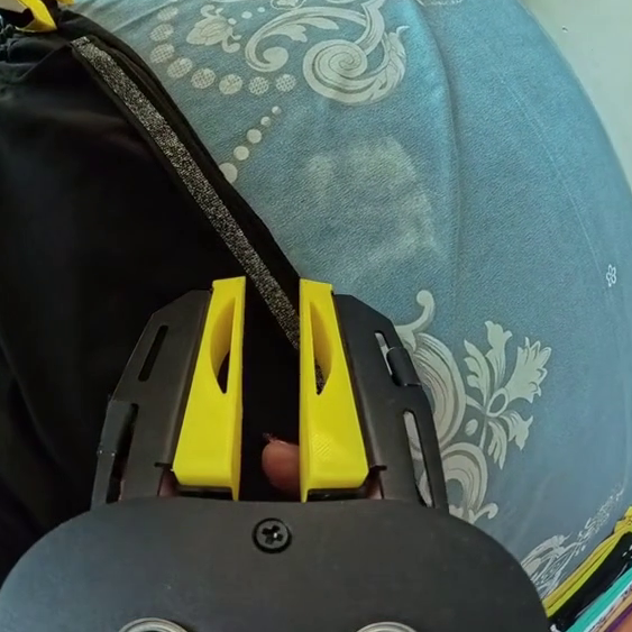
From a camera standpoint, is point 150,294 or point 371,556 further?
point 150,294

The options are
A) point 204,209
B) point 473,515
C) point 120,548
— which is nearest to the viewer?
point 120,548

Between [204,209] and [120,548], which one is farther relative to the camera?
[204,209]

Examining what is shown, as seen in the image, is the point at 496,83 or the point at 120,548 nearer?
the point at 120,548

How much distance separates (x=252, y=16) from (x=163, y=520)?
0.317 metres

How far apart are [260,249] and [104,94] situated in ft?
0.519

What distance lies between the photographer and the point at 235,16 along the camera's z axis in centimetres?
18.1

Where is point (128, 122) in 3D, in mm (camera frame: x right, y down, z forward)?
(-117, -124, 154)

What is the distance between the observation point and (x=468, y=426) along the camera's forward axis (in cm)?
23.2

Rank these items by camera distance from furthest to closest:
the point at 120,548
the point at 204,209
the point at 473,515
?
the point at 473,515, the point at 204,209, the point at 120,548

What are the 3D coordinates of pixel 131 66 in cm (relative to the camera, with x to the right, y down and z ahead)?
(-11.8, -16.6, 14.5)

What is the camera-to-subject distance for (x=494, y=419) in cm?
23.7

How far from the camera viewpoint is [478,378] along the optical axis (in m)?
0.231

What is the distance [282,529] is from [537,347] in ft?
0.911

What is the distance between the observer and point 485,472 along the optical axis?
0.240 meters

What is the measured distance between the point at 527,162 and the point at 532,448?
26.2 centimetres

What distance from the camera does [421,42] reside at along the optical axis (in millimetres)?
209

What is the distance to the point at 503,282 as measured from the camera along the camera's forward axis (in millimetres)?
231

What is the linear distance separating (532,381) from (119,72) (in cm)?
40.0

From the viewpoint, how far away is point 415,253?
21.5cm

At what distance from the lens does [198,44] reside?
0.178 meters

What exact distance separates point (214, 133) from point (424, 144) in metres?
0.156

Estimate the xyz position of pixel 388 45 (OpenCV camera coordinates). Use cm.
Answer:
(7.1, -22.7, 20.6)
